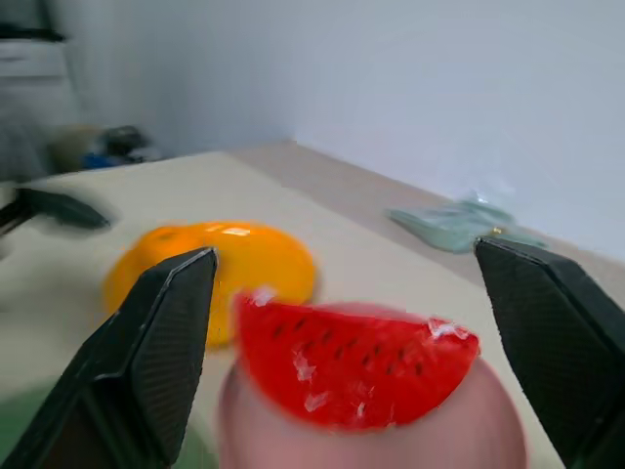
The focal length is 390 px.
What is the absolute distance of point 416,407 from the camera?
0.759 ft

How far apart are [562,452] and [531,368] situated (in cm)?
1.5

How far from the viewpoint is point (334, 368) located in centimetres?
22.2

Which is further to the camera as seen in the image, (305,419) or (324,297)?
(324,297)

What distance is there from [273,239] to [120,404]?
1.231 feet

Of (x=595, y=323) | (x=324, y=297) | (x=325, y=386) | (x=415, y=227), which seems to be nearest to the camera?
(x=595, y=323)

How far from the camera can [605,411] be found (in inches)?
2.36

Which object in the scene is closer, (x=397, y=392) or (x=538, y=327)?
(x=538, y=327)

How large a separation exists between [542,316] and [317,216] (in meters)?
0.468

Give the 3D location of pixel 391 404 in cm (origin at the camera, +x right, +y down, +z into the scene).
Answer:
(4.9, 10.0, 22.6)

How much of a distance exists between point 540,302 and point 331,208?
49.4cm

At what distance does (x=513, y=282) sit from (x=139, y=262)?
1.067ft

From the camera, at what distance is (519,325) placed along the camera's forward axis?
0.267 feet

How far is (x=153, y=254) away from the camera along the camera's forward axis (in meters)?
0.331

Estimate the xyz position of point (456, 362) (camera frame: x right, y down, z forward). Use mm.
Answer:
(89, 77, 229)

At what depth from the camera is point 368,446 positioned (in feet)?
0.778

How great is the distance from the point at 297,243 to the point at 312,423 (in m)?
0.225

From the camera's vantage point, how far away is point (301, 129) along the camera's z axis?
83.6cm

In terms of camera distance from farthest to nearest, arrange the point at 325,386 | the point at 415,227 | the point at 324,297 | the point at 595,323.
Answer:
the point at 415,227
the point at 324,297
the point at 325,386
the point at 595,323

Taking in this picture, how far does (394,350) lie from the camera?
0.226 meters

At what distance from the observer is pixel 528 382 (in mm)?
79

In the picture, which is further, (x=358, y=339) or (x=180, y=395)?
(x=358, y=339)

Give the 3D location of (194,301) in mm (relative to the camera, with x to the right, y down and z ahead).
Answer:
(-24, 15, 83)
